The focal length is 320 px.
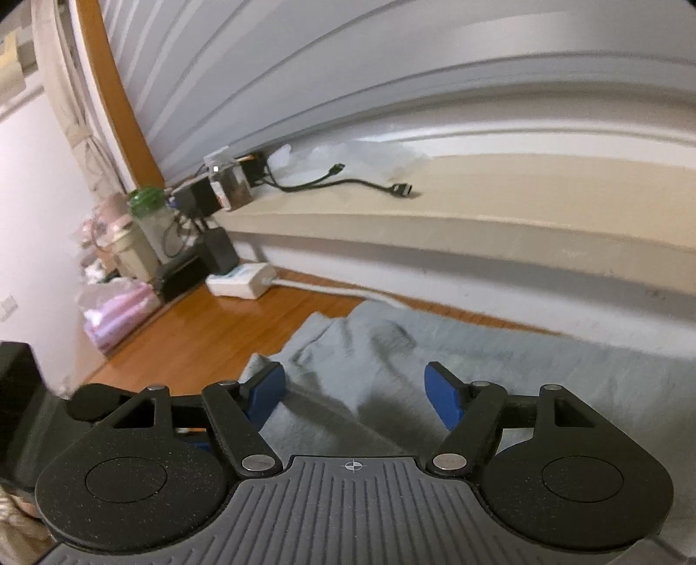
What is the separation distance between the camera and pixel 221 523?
0.134ft

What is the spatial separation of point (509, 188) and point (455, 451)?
7.15 inches

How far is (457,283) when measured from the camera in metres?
0.278

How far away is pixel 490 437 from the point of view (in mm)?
69

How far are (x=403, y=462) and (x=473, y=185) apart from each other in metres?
0.202

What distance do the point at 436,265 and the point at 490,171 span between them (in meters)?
0.099

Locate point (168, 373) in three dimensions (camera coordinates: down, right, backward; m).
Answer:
(0.096, -0.227, -0.340)

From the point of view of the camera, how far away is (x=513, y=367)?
197 mm

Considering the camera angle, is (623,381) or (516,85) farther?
(516,85)

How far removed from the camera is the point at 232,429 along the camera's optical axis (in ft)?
0.230

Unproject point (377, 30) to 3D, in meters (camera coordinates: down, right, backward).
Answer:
(-0.260, 0.021, -0.241)

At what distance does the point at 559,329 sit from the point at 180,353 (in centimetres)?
41.6

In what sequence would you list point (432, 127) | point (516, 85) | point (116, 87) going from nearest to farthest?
point (516, 85) → point (432, 127) → point (116, 87)

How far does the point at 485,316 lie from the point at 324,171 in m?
0.235

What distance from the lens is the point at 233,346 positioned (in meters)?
0.346

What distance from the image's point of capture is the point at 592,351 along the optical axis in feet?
0.592

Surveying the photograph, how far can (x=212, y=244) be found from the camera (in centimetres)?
42.8

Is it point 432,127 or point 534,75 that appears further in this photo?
point 432,127

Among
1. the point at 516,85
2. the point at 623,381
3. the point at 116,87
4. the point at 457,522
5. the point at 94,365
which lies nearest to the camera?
the point at 457,522

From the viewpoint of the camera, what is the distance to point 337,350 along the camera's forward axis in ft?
0.836

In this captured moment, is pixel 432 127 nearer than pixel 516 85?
No

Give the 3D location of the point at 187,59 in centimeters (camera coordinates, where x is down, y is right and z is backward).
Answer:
(-43.4, -31.1, -42.3)

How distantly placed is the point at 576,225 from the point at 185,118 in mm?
728
